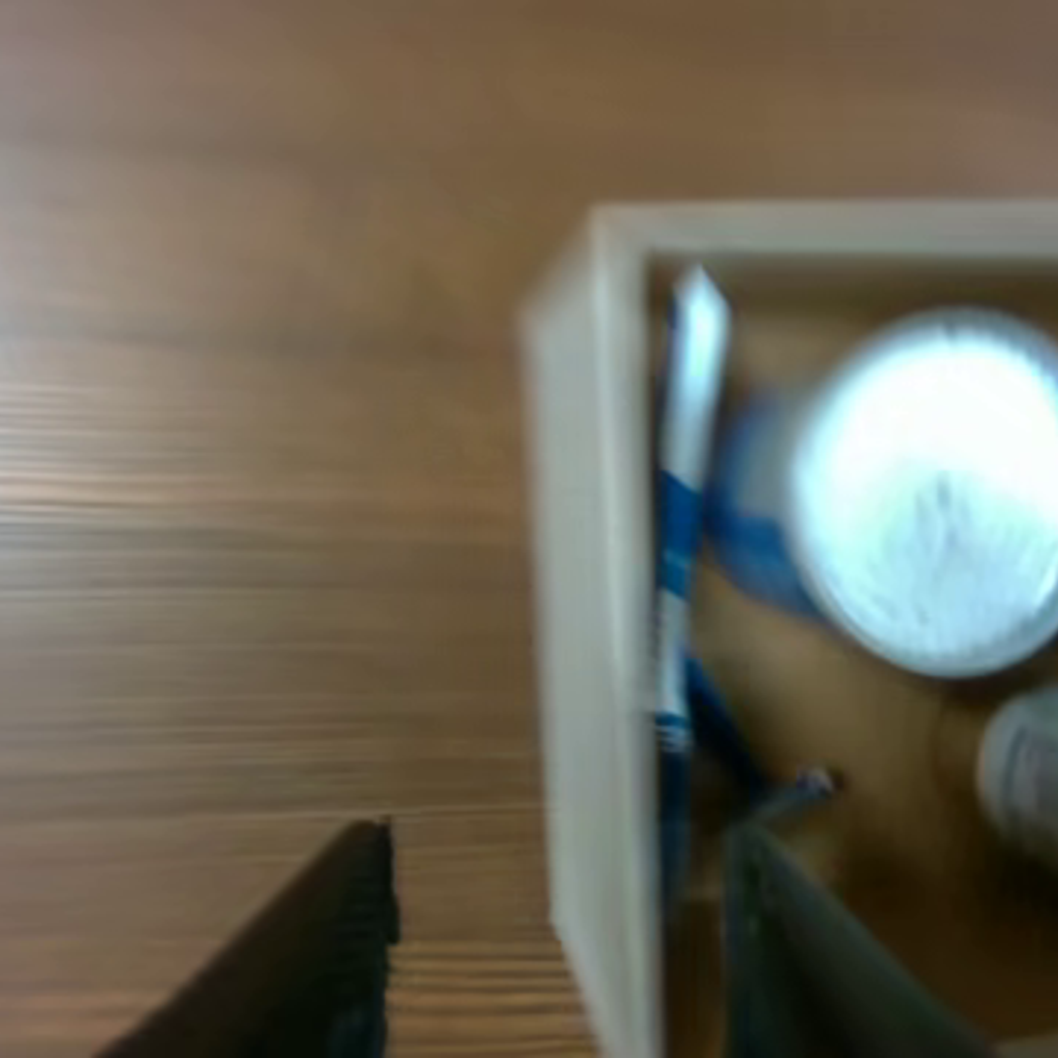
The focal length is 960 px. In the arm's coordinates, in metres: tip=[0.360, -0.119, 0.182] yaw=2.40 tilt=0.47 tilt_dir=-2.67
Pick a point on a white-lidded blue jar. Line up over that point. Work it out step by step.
White-lidded blue jar: pixel (909, 483)
Spot straight below the gripper: (447, 636)
Gap right in the image ≈ 0.101 m
Gap up in the image ≈ 0.044 m
Image right, in the arm's axes = (cos(yaw), sin(yaw)) = (cos(2.40), sin(2.40)) = (-0.737, 0.675)
Image up, in the arm's axes = (-sin(yaw), cos(yaw)) = (-0.675, -0.737)
Move = gap right · image right + gap up · image up = 0.101 · (-0.737, 0.675) + 0.044 · (-0.675, -0.737) = (-0.104, 0.036) m
Goal = tip + move = (0.360, -0.119) + (-0.104, 0.036) = (0.256, -0.083) m
Distance to move = √((-0.104)² + 0.036²) = 0.110 m
Lined up before the move (within 0.02 m)? 0.110 ≥ 0.02, so no
